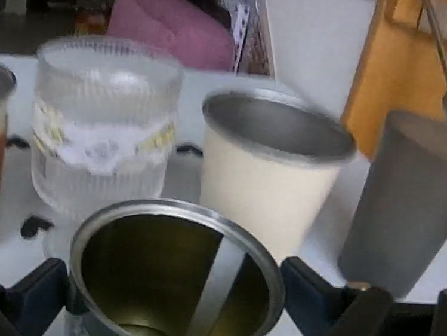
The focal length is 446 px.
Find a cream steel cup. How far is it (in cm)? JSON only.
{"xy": [272, 171], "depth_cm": 18.8}
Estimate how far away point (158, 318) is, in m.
0.162
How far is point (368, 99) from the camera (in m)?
0.471
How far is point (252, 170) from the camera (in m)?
0.192
